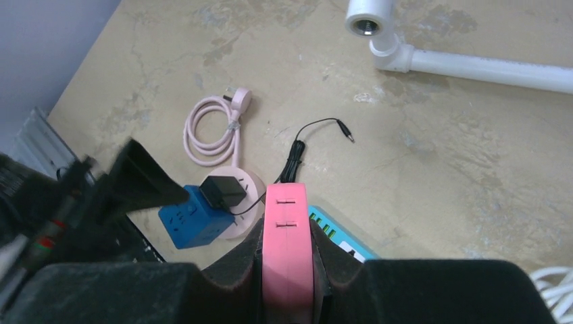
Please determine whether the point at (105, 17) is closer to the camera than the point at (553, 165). no
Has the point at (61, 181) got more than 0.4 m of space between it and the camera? no
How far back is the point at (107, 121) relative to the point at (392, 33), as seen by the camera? ~0.232 m
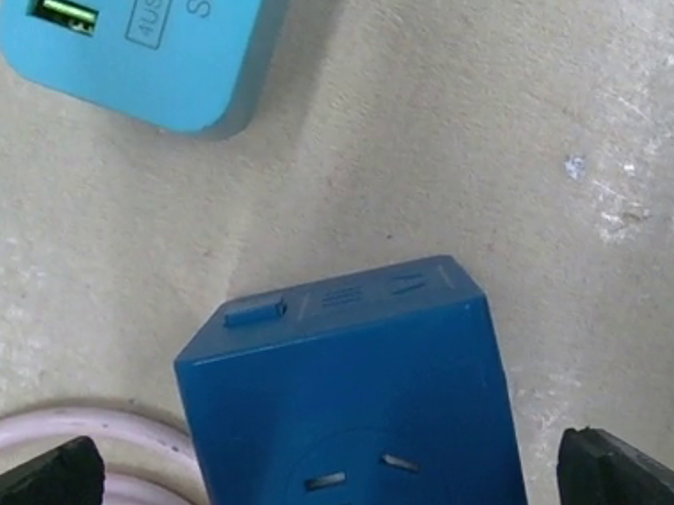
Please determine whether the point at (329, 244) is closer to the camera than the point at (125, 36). no
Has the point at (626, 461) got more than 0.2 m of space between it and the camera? no
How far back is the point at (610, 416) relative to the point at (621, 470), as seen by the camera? ~0.085 m
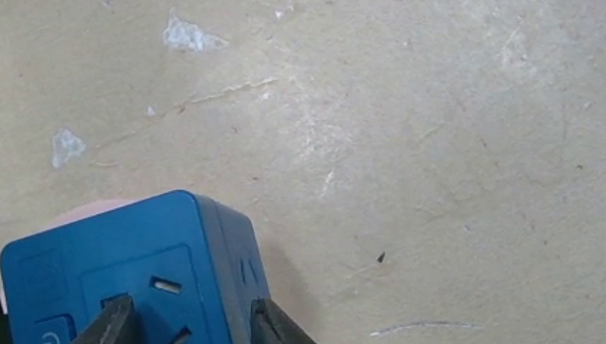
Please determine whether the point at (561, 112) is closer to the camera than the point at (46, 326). no
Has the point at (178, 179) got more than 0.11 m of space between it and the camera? yes
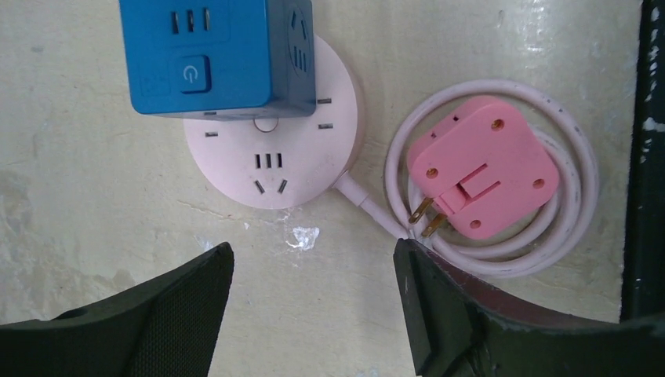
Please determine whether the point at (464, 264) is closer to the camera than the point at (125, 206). yes
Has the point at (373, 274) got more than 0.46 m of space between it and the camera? no
